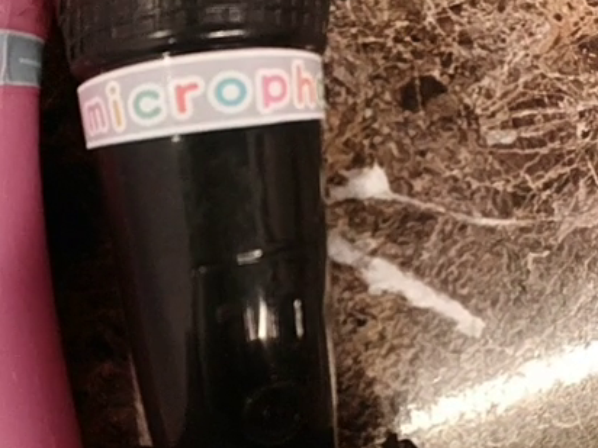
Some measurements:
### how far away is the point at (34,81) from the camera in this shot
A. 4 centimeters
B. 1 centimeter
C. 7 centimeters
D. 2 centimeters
C. 7 centimeters

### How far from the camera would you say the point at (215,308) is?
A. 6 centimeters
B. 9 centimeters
A. 6 centimeters

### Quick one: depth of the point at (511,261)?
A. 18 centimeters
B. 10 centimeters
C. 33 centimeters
B. 10 centimeters

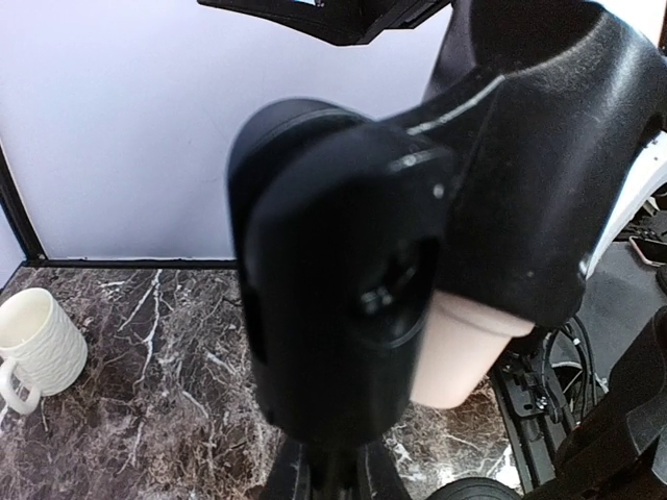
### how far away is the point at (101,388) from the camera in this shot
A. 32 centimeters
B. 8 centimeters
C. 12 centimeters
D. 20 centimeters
A. 32 centimeters

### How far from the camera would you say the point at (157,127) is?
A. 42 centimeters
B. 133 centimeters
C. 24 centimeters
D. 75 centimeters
A. 42 centimeters

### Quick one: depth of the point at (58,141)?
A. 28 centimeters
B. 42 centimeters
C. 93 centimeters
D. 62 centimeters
B. 42 centimeters

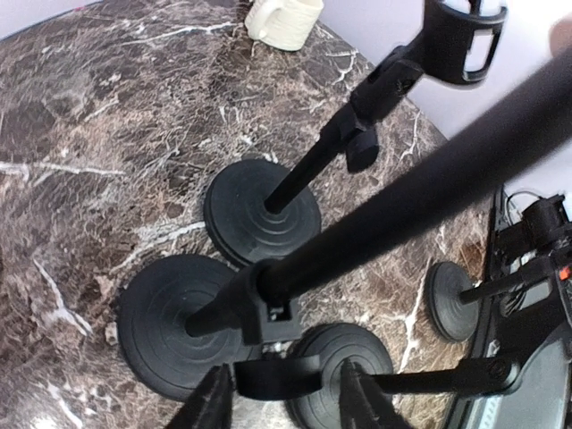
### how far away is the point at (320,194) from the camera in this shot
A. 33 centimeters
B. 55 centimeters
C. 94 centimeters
A. 33 centimeters

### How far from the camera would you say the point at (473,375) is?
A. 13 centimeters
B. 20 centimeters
A. 13 centimeters

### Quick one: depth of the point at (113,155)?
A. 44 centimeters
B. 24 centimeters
B. 24 centimeters

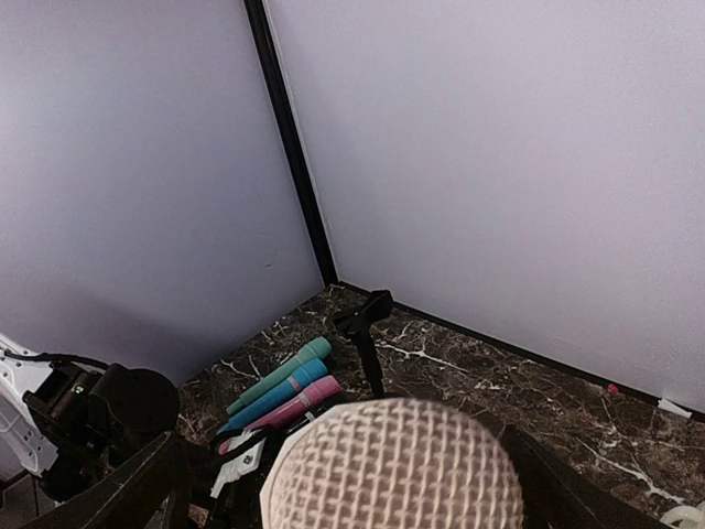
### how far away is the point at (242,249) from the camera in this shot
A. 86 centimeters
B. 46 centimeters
A. 86 centimeters

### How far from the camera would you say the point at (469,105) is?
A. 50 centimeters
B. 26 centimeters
A. 50 centimeters

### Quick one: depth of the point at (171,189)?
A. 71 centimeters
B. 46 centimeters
A. 71 centimeters

